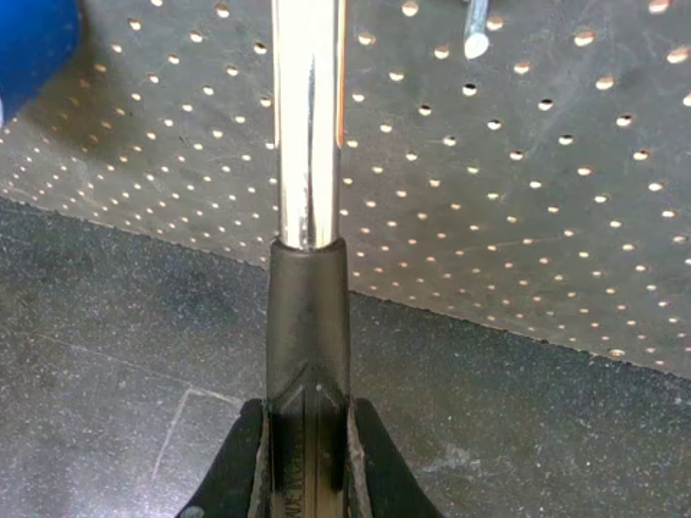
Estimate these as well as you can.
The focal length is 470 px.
Give me the depth of the metal hook located at (478, 29). Give it in inches. Return JSON. -> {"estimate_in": 5.8}
Give me the depth of the hammer located at (308, 171). Give it in inches. Return JSON. -> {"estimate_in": 3.0}
Give me the depth of the point at (346, 81). Give it in inches. Return JSON. -> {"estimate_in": 7.0}
Give me the depth of the point at (94, 121). Give it in inches. Return JSON. -> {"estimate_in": 9.4}
Give me the depth of the point at (444, 197). Give it in inches. Return JSON. -> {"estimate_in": 8.7}
